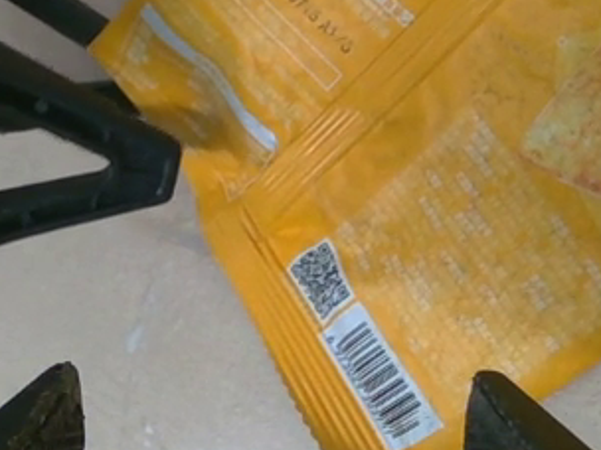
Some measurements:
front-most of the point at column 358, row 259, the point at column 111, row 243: point at column 358, row 259
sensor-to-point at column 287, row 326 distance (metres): 0.19
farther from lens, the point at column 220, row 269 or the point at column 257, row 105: point at column 220, row 269
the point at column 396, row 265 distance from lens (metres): 0.17
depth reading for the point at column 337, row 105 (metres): 0.17
